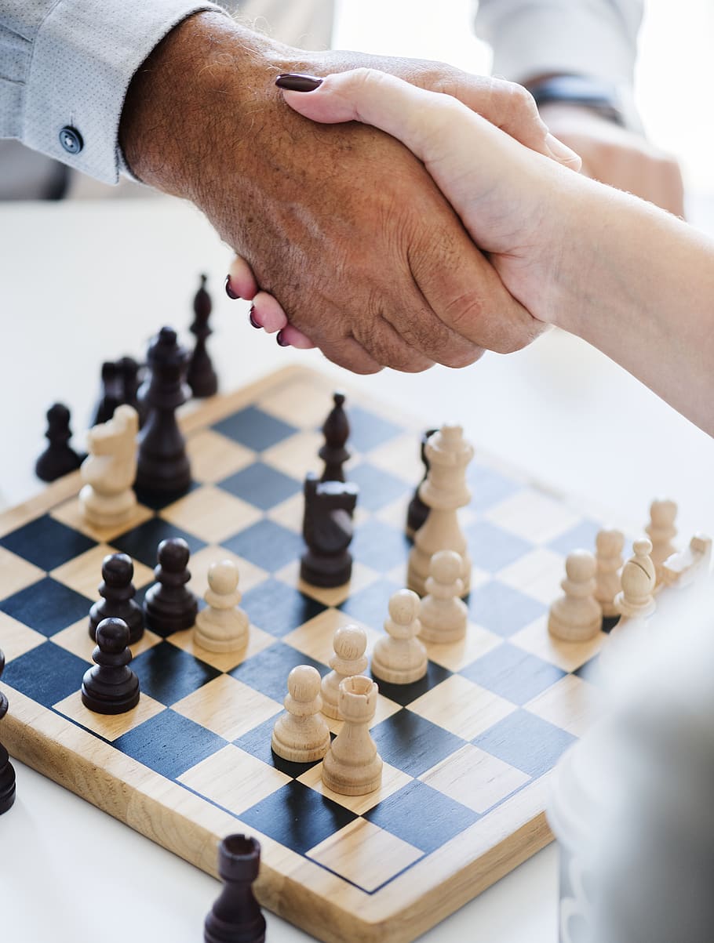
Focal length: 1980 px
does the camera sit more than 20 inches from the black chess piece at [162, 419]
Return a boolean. True
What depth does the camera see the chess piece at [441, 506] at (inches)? 34.3 inches
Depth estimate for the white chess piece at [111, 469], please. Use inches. 34.8 inches
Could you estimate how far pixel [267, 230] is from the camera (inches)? 32.6 inches
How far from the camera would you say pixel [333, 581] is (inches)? 33.9 inches
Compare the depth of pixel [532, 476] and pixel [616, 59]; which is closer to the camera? Pixel [532, 476]
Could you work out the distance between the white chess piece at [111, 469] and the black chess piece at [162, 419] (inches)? 2.1 inches
